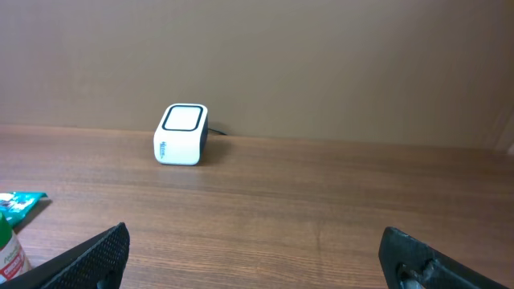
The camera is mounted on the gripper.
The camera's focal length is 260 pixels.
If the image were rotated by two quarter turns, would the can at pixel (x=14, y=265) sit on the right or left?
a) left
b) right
b
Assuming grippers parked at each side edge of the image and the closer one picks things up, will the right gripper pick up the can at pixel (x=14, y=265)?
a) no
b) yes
a
